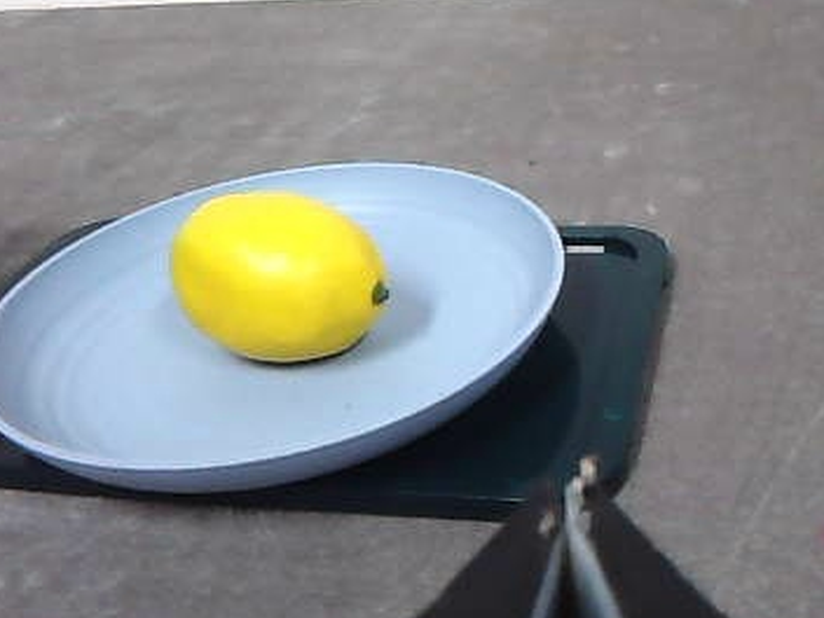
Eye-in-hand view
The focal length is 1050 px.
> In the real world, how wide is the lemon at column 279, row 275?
I'd put it at 7.1 cm.
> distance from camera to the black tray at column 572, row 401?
Somewhere near 34.2 cm.
